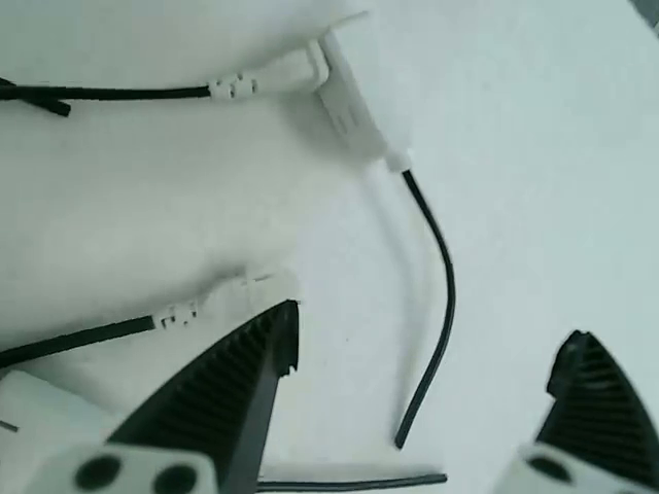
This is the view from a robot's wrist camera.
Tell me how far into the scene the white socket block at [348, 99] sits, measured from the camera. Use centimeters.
About 16.8 centimeters from the camera.
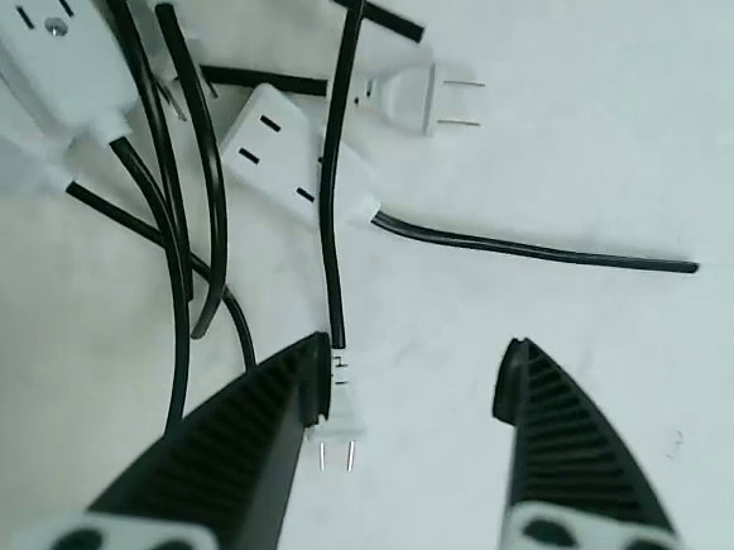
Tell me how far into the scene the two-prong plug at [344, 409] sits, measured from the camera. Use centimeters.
About 22.7 centimeters from the camera.
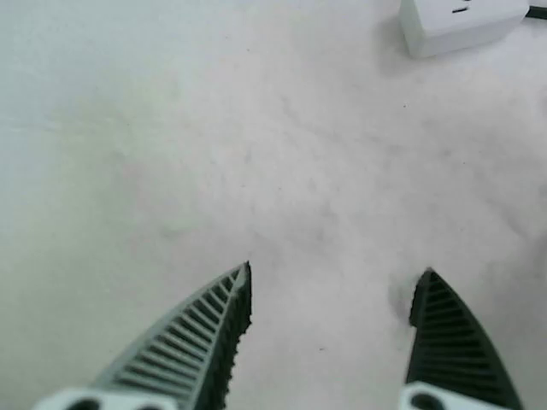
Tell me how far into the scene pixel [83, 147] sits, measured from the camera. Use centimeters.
About 20.7 centimeters from the camera.
